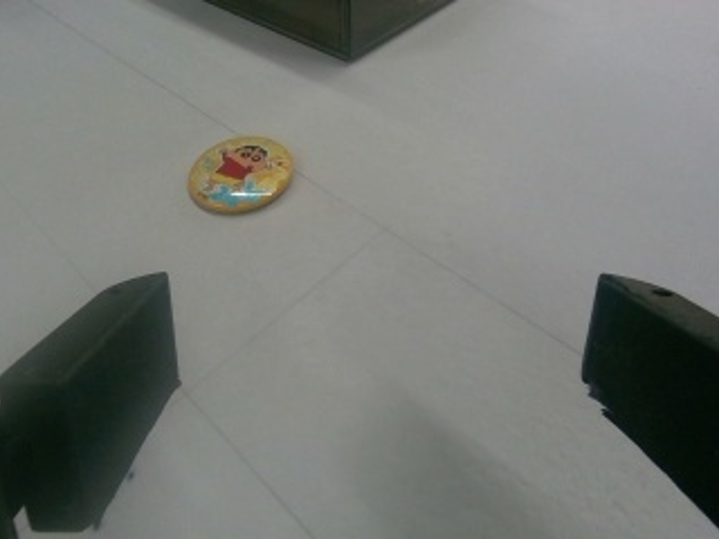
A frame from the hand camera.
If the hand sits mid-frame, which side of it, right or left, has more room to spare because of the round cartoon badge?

right

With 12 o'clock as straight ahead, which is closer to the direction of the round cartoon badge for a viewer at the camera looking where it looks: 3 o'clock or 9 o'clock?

9 o'clock

